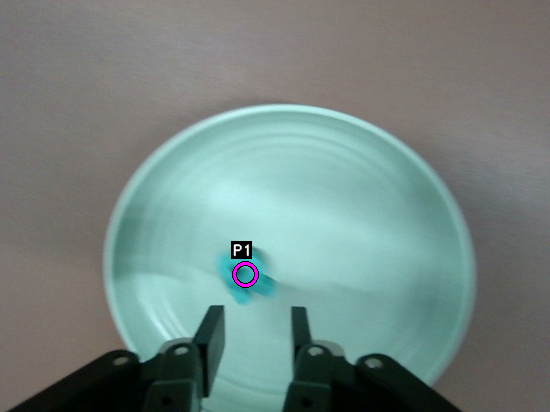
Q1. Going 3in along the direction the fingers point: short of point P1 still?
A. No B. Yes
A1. A

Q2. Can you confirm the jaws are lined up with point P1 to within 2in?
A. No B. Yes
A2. B

